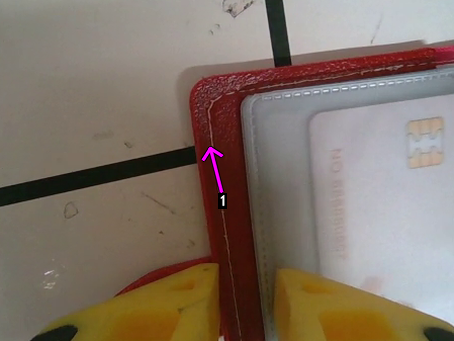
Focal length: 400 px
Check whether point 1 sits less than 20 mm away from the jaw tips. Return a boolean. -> False
